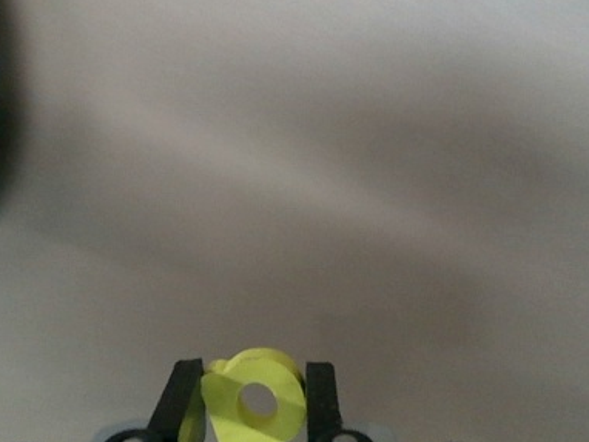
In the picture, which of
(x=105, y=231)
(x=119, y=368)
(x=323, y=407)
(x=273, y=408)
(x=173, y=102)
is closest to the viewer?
(x=323, y=407)

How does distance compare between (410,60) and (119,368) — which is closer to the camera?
(410,60)

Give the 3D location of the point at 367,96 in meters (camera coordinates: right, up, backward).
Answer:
(0.025, 0.042, -0.199)

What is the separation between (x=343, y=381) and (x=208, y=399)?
9.7 cm

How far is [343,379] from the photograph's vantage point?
238 millimetres

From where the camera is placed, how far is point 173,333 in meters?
0.248

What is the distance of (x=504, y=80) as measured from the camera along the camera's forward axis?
0.616ft

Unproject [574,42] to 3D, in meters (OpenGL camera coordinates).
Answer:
(0.086, 0.055, -0.179)

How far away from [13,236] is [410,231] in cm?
16.4

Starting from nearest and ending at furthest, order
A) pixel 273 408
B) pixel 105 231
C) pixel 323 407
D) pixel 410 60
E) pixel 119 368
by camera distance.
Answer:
pixel 323 407 → pixel 273 408 → pixel 410 60 → pixel 105 231 → pixel 119 368

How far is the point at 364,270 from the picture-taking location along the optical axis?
0.220 m

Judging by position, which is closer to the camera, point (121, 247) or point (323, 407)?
point (323, 407)

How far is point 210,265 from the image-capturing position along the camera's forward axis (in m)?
0.234

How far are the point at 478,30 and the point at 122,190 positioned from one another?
142mm

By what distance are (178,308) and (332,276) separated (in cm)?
6.6

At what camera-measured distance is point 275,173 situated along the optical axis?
0.708 ft

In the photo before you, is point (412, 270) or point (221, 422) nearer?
point (221, 422)

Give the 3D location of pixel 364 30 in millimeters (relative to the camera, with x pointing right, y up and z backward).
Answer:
(23, 63, -192)

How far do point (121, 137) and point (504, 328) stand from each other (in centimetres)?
15.7

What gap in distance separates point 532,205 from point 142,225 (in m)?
0.144

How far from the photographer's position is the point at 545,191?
0.196 m

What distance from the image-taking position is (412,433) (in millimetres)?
238

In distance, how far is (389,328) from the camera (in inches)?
8.90
